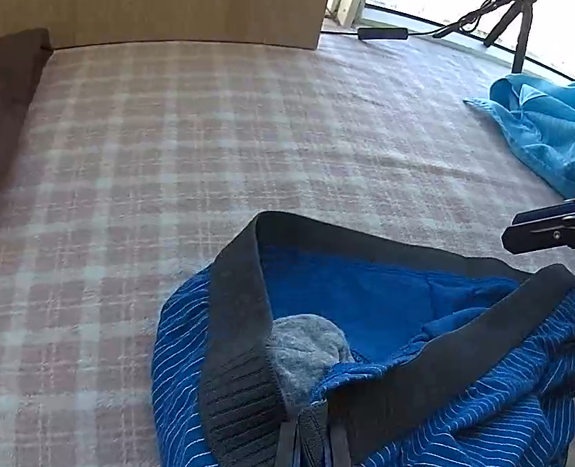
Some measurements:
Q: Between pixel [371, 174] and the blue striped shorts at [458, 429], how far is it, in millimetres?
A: 233 mm.
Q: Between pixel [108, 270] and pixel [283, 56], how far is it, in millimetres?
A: 336 mm.
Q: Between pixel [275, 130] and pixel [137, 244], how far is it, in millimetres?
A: 161 mm.
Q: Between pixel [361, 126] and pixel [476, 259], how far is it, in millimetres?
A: 172 mm.
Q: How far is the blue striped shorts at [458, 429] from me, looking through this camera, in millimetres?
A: 147 mm.
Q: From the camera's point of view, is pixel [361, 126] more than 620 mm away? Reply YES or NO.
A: NO.
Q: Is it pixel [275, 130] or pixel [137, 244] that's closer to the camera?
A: Pixel [137, 244].
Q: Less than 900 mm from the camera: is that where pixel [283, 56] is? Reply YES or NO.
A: YES.
